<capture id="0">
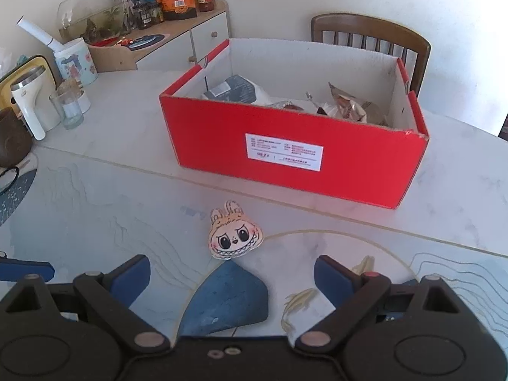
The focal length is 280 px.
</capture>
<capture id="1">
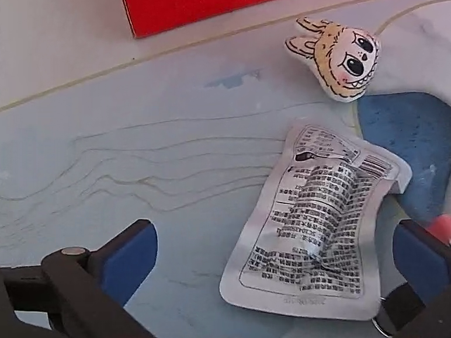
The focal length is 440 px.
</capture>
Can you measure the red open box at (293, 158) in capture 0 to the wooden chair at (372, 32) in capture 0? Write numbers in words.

Eighty-six centimetres.

